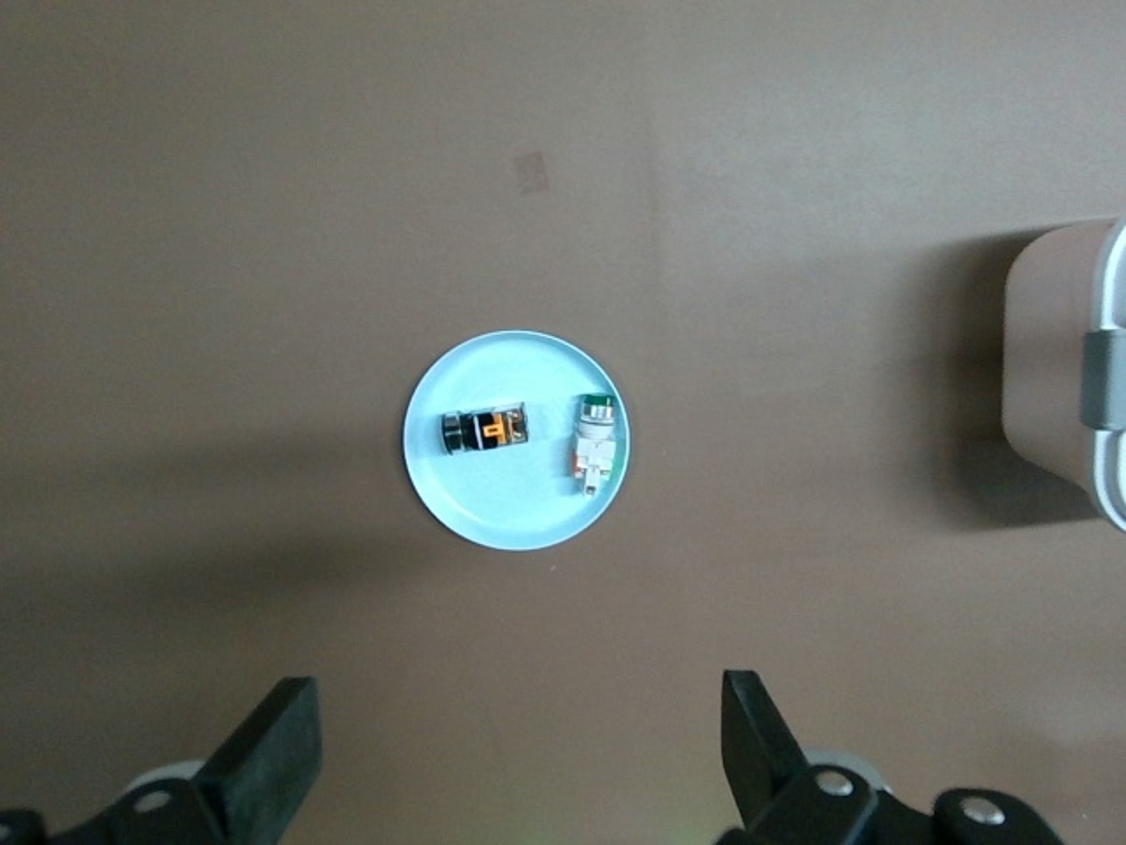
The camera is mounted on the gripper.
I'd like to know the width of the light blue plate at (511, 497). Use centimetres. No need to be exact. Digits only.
19

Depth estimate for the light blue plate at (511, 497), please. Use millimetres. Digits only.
585

